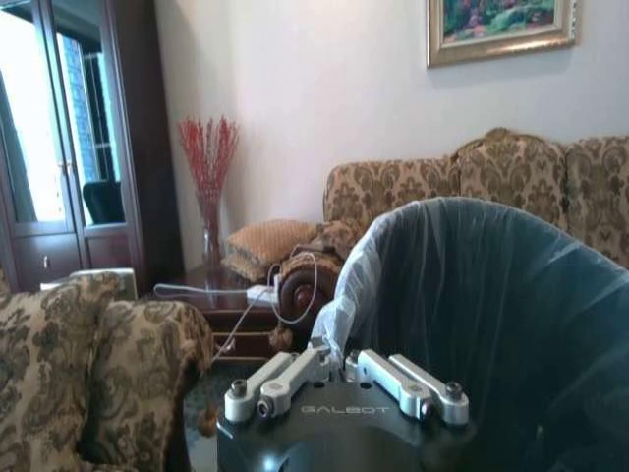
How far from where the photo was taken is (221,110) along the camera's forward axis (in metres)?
2.25

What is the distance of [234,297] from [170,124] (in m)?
1.30

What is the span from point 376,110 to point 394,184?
47.6 cm

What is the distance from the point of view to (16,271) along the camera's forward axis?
2.23 m

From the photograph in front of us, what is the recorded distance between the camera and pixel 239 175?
7.460 ft

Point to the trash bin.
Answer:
(472,296)

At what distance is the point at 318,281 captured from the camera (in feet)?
4.20

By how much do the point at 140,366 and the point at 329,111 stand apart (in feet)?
5.40

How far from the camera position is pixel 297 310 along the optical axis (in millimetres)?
1304

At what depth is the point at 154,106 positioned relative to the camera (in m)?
2.18

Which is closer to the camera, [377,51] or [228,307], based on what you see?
[228,307]

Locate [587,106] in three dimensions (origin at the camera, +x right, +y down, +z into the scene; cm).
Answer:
(156.7, -57.6, 184.6)

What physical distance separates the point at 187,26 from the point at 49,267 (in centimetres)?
156.6

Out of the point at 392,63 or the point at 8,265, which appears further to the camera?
the point at 8,265

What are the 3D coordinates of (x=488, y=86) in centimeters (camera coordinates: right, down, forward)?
(103.8, -69.6, 193.1)

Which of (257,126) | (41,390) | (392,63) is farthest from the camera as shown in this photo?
(257,126)

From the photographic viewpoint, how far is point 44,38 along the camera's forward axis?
194.5cm

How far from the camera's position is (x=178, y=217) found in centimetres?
238.7
